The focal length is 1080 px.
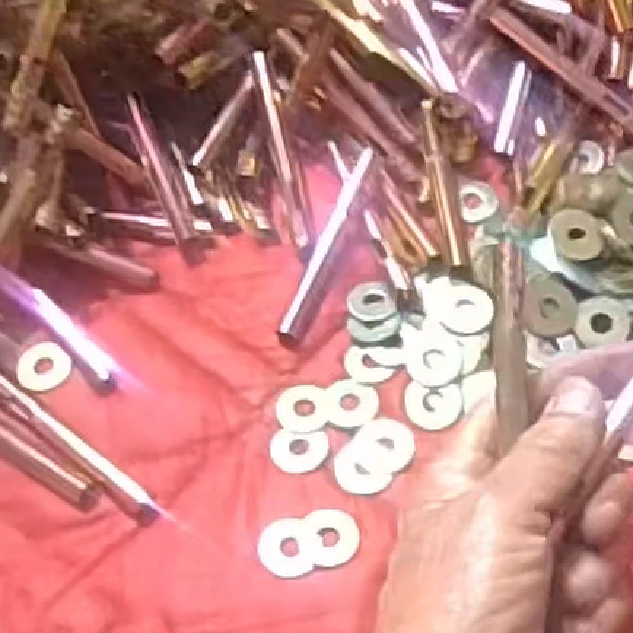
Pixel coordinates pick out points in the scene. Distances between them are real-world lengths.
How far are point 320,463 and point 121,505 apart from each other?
2.94 inches

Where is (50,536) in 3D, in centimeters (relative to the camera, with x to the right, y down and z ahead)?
(-9.8, 8.1, 40.2)

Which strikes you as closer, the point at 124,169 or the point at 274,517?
the point at 274,517

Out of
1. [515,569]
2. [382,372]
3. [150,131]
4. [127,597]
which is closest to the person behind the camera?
[515,569]

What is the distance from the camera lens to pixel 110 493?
1.328ft

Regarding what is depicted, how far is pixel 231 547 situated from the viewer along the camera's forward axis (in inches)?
15.22

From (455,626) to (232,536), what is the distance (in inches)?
5.34

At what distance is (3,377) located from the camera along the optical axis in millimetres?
433

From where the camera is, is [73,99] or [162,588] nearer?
[162,588]

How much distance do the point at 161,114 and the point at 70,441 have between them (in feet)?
0.503

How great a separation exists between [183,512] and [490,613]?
0.157 m

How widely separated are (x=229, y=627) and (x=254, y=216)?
17.7 cm

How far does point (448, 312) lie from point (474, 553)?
16.0cm

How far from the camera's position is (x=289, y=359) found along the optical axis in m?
0.432

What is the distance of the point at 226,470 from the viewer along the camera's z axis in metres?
0.406

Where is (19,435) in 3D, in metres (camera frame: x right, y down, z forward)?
(-0.113, 0.046, 0.419)

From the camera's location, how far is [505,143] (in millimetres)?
464

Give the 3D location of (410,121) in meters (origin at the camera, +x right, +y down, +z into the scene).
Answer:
(0.042, -0.088, 0.484)

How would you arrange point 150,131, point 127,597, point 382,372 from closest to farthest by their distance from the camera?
1. point 127,597
2. point 382,372
3. point 150,131

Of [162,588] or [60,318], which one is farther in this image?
[60,318]

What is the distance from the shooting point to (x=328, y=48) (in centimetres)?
47.4

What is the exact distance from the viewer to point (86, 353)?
0.441m

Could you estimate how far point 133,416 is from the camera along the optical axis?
1.396 ft
